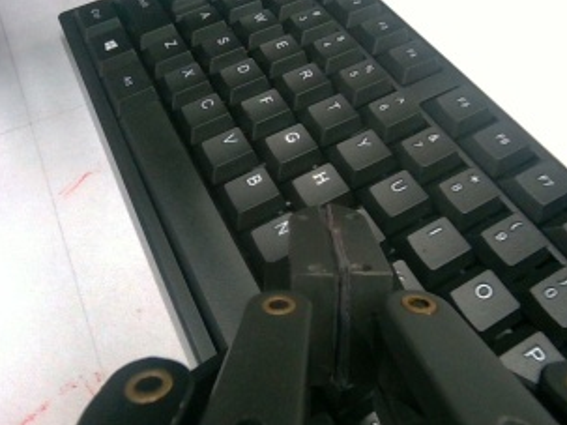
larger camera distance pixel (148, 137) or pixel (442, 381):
Pixel (148, 137)
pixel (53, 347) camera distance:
0.12m
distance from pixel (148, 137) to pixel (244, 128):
0.03m
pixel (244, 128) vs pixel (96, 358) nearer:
Pixel (96, 358)
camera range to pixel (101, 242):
0.14m
